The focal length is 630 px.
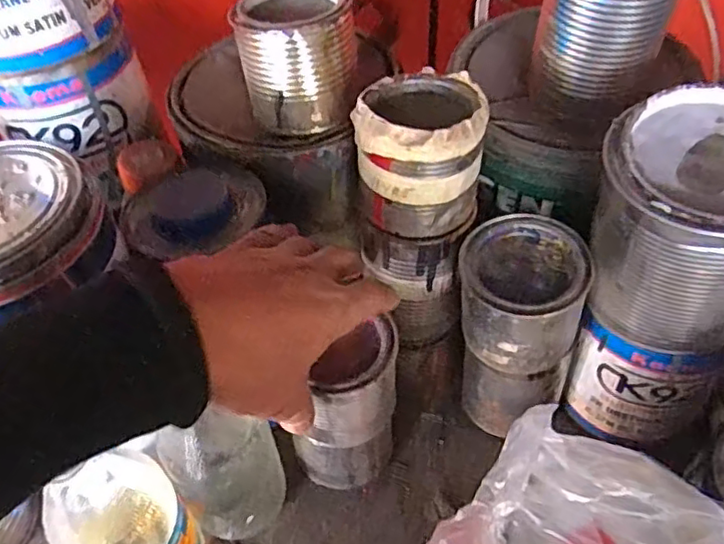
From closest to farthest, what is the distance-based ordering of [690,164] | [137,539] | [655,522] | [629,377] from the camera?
[655,522] → [690,164] → [137,539] → [629,377]

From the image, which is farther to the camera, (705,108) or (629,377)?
(629,377)

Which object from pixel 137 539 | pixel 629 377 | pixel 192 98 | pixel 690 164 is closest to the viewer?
pixel 690 164

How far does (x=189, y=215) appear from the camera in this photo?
356mm

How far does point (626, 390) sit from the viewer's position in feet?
1.358

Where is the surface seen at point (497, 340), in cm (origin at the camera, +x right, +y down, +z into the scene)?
(8.1, 4.1, 37.7)

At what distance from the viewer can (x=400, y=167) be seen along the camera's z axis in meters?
0.342

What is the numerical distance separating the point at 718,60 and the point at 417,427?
12.43 inches

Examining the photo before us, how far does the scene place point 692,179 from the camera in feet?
1.010

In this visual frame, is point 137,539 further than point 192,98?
No

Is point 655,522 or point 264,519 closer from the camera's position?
point 655,522

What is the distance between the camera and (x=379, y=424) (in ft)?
1.325

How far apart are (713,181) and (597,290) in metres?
0.087

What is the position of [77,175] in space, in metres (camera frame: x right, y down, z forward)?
(-0.136, -0.046, 0.301)

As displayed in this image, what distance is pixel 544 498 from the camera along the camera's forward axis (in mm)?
311

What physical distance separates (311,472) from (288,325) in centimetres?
22.6

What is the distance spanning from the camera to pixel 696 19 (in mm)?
368

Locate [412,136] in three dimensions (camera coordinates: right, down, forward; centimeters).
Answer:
(2.6, -7.1, 32.8)

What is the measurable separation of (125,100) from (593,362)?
0.359 meters

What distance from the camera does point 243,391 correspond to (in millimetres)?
257

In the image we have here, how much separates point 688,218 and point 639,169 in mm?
39

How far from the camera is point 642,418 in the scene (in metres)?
0.429

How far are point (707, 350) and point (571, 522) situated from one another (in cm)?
14.3
